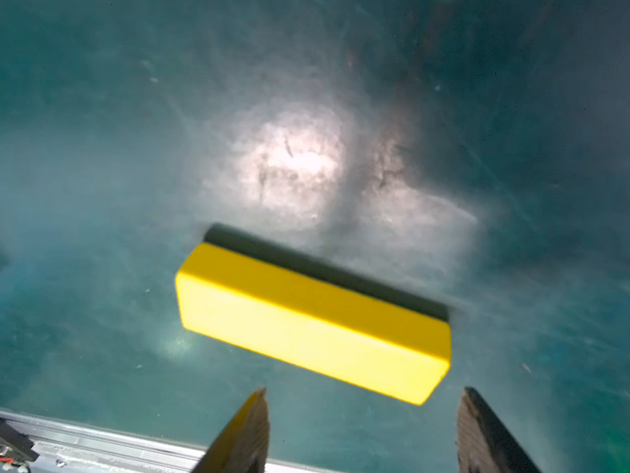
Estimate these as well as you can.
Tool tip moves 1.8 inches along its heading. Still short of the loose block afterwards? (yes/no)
no
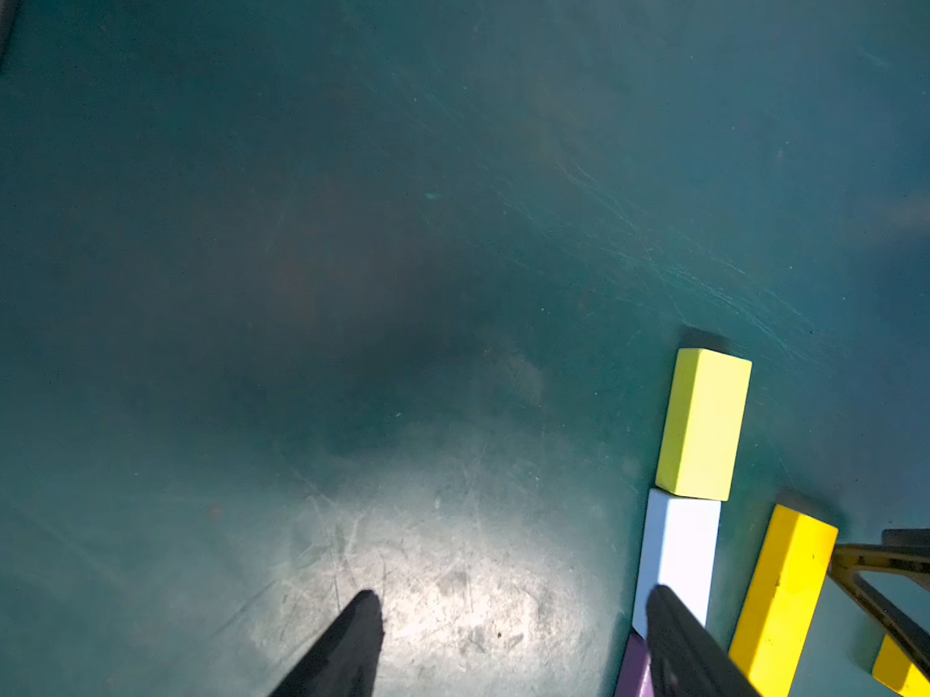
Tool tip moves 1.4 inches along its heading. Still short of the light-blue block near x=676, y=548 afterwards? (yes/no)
yes
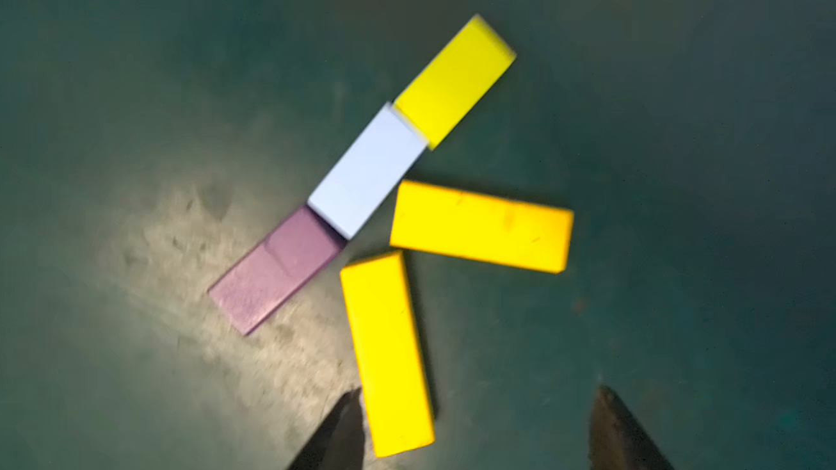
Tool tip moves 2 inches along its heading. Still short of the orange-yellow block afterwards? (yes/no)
yes
